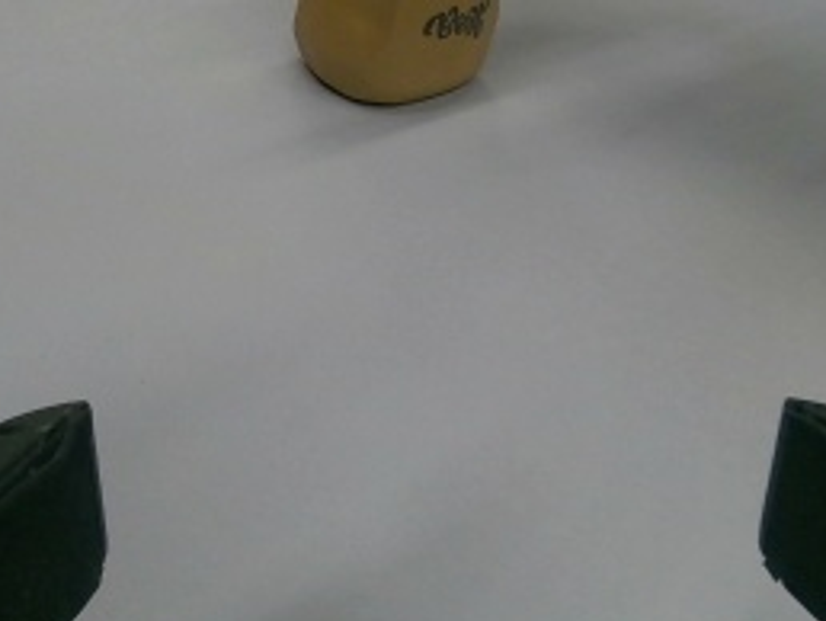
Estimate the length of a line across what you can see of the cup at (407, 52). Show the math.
True span ≈ 7.7 cm
Opposite edges: (299, 52), (485, 52)
Span in pixels = 485 - 299 = 186 px
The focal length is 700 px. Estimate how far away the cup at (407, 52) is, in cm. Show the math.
Depth = focal length * true span / span in pixels = 700 * 7.7 / 186 = 29.0 cm
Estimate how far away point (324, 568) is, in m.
0.150
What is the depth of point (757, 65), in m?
0.358
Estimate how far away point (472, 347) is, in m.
0.200
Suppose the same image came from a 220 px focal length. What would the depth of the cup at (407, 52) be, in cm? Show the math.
Depth = focal length * true span / span in pixels = 220 * 7.7 / 186 = 9.1 cm
